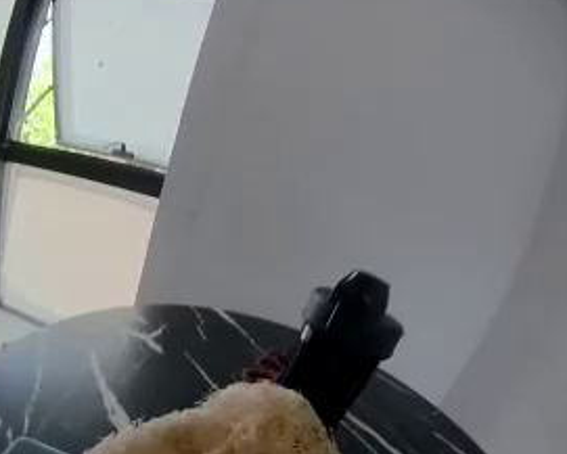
the depth at point [82, 63] (centimeters)? Use a full sentence.
Seen from the camera, point [82, 63] lies at a depth of 116.5 cm.
What depth does the camera see the sponge near [229, 434] at (centimeters)? Use a full sentence.
The sponge near [229, 434] sits 9.5 cm from the camera.
Roughly how far is the sponge near [229, 434] from point [149, 208] in the actual scene (centimeters)? Use a full sentence.
The real-world distance between the sponge near [229, 434] and point [149, 208] is approximately 117.5 cm.
Answer this for the image: point [114, 224] closer to the camera than point [306, 116]?
No.
How far does point [84, 130] sit from point [114, 224] (centimeters)? Use a full sentence.
Point [114, 224] and point [84, 130] are 45.9 cm apart.
Along the viewing direction, how far away is point [1, 105] (centimeters)? Use a full sentence.
Point [1, 105] has a depth from the camera of 101.6 cm.
